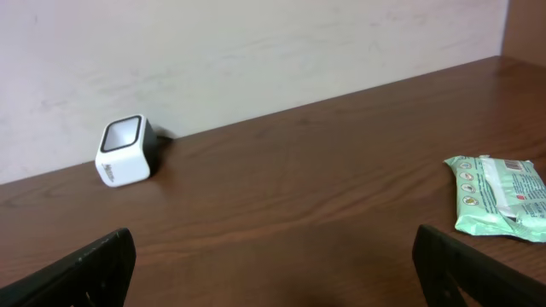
[INFO] lateral move to align with the green packet: Right: 9.0 inches.
[INFO] forward distance from the gripper tips along the gripper's pointing direction to the green packet: 6.4 inches.
